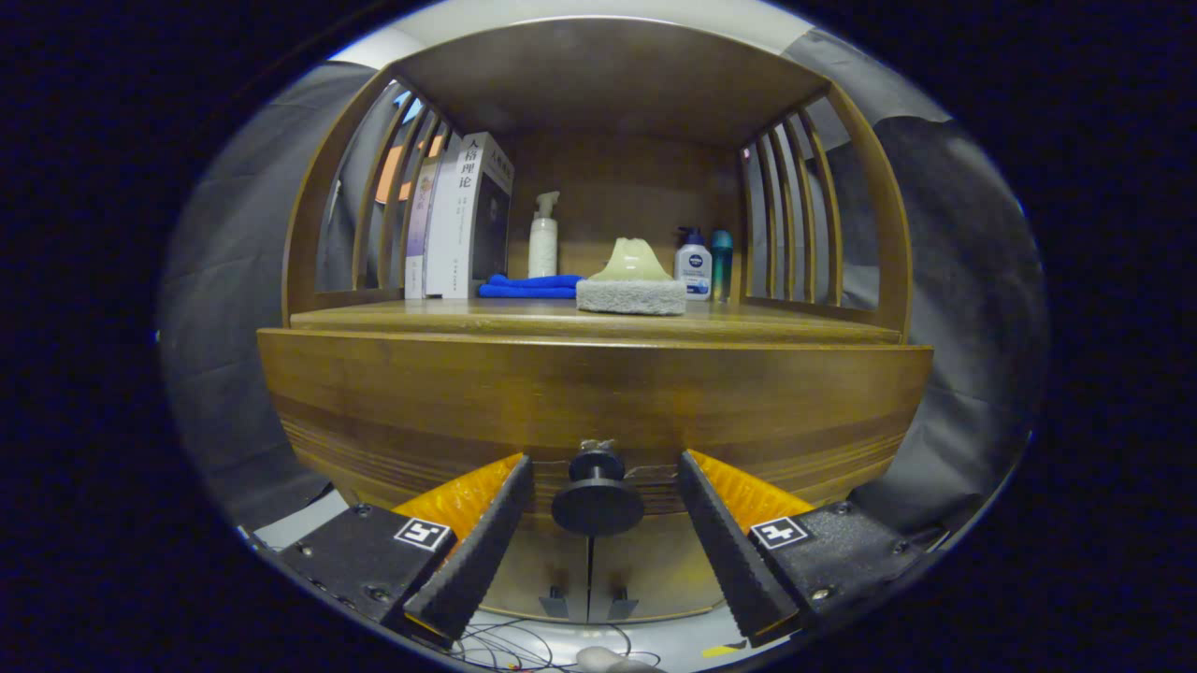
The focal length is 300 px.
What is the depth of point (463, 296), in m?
0.330
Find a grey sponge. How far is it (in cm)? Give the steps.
Position in the image: (650, 297)
Endpoints: (577, 296), (684, 297)
Size in the image = sqrt((684 - 577)^2 + (297 - 296)^2) = 107 px
Physical size: about 6.7 cm
Depth = focal length * physical size / size in the image = 300 * 6.7 / 107 = 18.8 cm
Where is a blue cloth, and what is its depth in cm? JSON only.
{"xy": [555, 286], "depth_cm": 35.4}
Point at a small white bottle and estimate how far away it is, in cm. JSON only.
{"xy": [542, 236], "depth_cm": 43.3}
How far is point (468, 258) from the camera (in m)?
0.321
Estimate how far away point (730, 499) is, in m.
0.097
